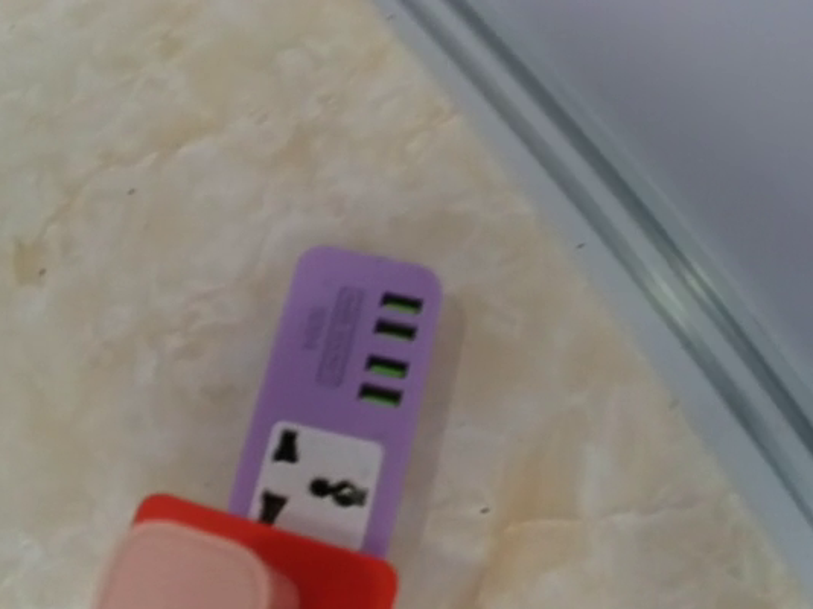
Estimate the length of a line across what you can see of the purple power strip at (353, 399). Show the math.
Real span ≈ 4.7 cm
Edges: (265, 376), (417, 416)
Span in the image = √((417 - 265)² + (416 - 376)²) = 157 px
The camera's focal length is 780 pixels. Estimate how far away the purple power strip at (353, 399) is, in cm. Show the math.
Depth = focal length × real span / span in the image = 780 × 4.7 / 157 = 23.4 cm
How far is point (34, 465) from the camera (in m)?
0.256
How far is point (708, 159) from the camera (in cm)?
25.9
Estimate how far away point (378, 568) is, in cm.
16.1
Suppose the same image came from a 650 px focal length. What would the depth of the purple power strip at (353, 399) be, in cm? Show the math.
Depth = focal length × real span / span in the image = 650 × 4.7 / 157 = 19.5 cm
